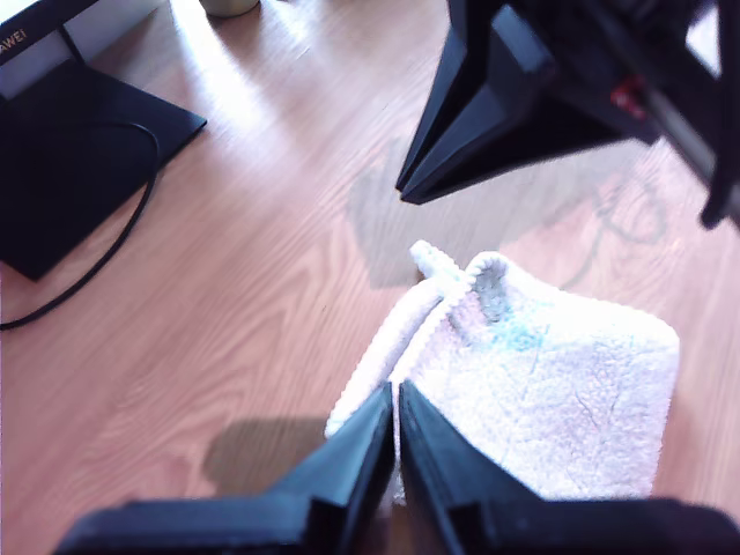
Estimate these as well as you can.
Query: Compare pixel x=495, y=164 with pixel x=30, y=354: which one is closer to the camera? Reply in plain English.
Result: Pretty sure it's pixel x=495, y=164.
Query: Compare pixel x=305, y=29 with pixel x=692, y=224: which one is closer to the camera? Reply in plain English.
Result: Pretty sure it's pixel x=692, y=224.
Query: Compare pixel x=661, y=286 with pixel x=555, y=428: which one is closer to the camera? Reply in plain English.
Result: Pretty sure it's pixel x=555, y=428.
Query: From this vantage point, how far off is pixel x=643, y=63? Reply in plain English.
Result: Somewhere near 5 in.
Query: Find the real distance, not the image one, between pixel x=643, y=63 and pixel x=30, y=354. Reply in plain English.
Result: 14 in or so.
